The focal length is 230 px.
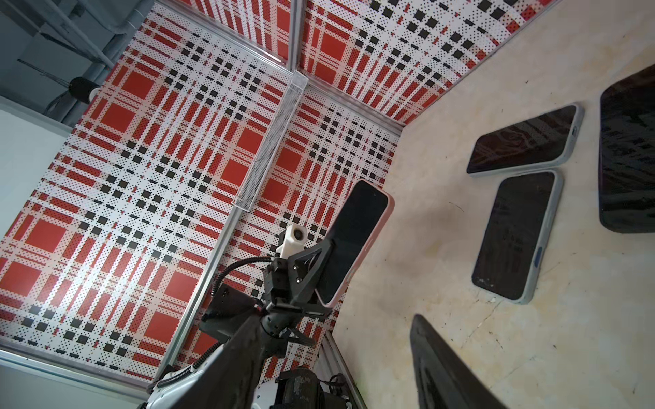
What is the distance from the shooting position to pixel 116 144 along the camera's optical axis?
696mm

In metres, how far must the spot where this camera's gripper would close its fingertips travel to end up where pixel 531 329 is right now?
0.255

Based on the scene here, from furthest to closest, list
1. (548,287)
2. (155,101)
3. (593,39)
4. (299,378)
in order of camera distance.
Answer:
(155,101) > (299,378) > (593,39) > (548,287)

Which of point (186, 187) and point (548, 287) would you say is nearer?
point (548, 287)

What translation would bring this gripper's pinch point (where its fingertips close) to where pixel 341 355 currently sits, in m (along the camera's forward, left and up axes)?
(0.503, -0.026, -0.329)

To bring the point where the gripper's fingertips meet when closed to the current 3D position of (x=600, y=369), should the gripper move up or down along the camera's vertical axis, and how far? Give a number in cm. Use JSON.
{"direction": "down", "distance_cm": 7.4}

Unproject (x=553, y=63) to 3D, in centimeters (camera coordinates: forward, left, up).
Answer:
(33.4, -32.2, 18.6)

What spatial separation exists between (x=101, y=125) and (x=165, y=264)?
438mm

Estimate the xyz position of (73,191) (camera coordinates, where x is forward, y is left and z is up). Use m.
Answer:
(0.660, 0.743, 0.022)

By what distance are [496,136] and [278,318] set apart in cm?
42.2

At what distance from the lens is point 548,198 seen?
256 mm

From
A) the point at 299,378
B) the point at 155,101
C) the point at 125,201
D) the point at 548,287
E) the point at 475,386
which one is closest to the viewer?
the point at 475,386

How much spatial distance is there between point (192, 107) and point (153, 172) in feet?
0.755

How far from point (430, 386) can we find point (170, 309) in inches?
32.65

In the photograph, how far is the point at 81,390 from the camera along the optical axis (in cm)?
60.3

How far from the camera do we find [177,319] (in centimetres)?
68.2

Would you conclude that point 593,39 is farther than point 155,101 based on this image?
No

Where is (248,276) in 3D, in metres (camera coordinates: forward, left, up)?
(0.736, 0.268, -0.231)

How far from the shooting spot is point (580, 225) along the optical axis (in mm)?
228

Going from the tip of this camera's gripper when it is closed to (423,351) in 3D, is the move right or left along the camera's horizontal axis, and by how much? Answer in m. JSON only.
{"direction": "right", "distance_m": 0.034}

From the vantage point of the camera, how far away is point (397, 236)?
56.7cm

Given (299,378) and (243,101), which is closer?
(299,378)

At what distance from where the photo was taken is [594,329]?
190mm

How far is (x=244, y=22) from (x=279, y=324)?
32.67 inches

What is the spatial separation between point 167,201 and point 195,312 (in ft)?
1.069

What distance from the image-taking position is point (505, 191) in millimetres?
313

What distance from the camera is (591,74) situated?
276 mm
